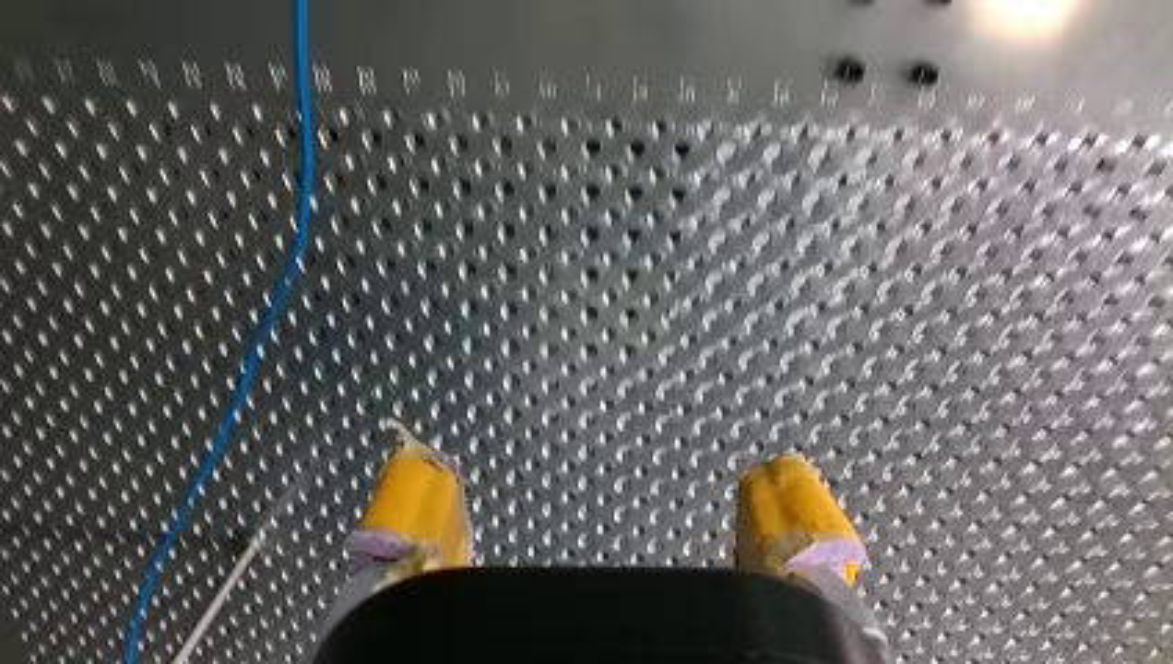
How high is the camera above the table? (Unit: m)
0.371 m
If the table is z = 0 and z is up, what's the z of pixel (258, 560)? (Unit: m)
0.000 m
